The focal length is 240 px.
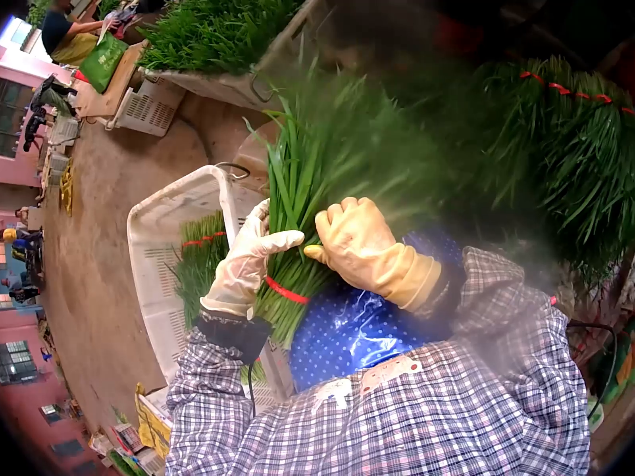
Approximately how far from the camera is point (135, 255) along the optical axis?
611 millimetres

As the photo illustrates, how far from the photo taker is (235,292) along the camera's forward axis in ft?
0.98

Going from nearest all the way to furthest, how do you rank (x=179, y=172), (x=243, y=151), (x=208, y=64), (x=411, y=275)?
(x=411, y=275) < (x=208, y=64) < (x=243, y=151) < (x=179, y=172)

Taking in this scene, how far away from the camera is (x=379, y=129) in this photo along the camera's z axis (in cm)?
33.4

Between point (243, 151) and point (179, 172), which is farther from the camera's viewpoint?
point (179, 172)

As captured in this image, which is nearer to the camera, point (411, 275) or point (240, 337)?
point (411, 275)

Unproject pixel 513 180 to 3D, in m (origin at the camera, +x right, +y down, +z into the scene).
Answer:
(0.421, -0.117, 0.385)

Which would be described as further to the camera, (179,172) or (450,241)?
(179,172)

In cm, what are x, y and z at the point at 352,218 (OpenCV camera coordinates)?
(4.0, -2.2, 27.5)

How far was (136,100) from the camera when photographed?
2.351 ft

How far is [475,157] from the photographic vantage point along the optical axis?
42.3 centimetres

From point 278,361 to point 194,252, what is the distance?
0.49 metres

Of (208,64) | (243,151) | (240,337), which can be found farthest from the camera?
(243,151)

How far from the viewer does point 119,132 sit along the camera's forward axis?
1186 millimetres

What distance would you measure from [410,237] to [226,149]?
80.0 centimetres

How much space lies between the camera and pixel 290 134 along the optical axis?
0.31 m

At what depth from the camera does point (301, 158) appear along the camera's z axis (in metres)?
0.31

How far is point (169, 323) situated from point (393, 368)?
29.13 inches

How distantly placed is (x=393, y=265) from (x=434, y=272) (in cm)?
4.8

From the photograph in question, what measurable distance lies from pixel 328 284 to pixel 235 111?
32.72 inches

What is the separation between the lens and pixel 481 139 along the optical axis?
40.8 cm

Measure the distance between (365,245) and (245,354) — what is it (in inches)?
8.99

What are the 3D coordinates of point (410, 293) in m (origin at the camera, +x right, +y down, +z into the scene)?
(0.099, 0.060, 0.243)
